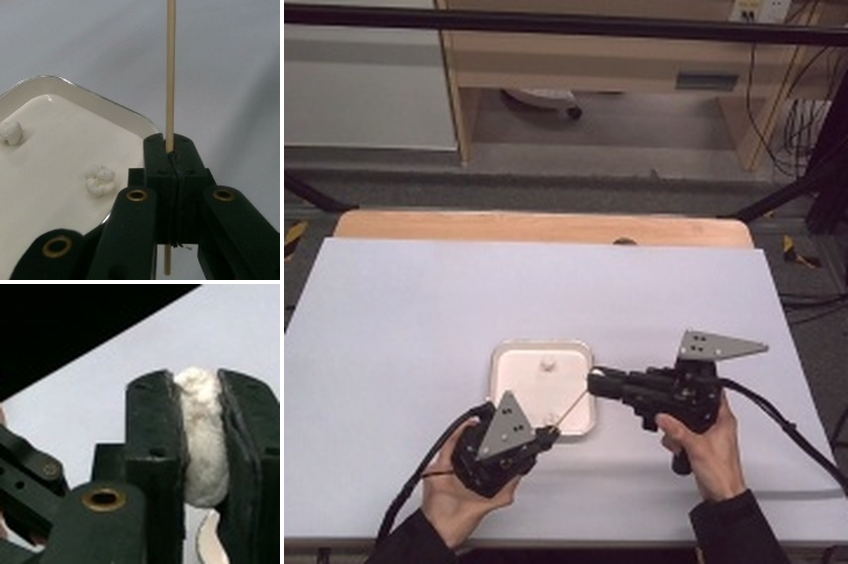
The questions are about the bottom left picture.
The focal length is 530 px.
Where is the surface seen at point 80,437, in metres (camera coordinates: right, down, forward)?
(-0.051, 0.011, 0.454)

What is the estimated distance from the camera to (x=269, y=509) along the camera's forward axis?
3.01 inches

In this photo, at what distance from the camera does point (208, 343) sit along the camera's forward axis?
487mm

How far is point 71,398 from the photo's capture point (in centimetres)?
51.9

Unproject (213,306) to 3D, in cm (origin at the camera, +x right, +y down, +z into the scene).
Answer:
(7.7, -12.3, 54.3)

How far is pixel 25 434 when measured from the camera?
500 millimetres

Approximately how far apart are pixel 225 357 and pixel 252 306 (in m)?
0.087

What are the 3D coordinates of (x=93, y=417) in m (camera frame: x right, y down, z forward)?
(-0.042, -0.006, 0.469)

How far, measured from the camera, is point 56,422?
1.610ft

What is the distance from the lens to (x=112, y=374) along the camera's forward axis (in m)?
0.523

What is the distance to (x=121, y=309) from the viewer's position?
113.8 cm

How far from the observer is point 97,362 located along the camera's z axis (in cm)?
55.8

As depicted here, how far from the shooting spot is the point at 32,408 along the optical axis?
0.537m
